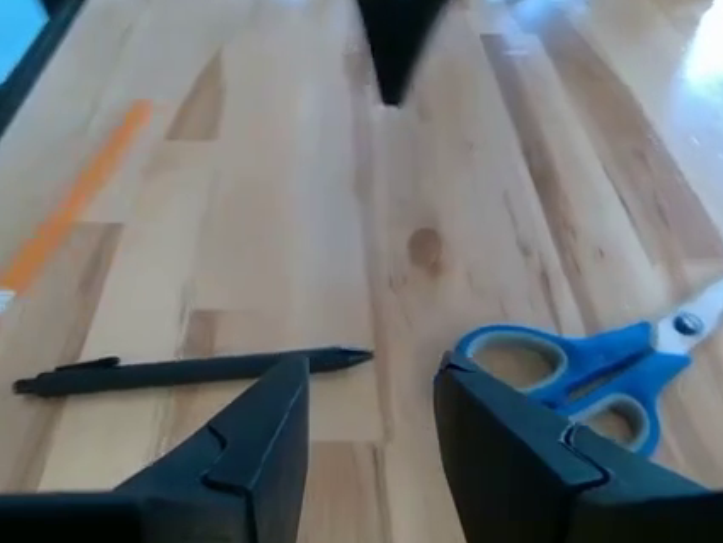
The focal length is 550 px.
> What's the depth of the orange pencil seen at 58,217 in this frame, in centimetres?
29
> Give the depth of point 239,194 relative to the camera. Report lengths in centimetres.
31
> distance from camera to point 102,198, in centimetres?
30
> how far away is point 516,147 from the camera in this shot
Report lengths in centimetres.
35
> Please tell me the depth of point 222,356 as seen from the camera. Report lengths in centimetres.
23
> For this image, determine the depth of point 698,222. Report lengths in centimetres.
31
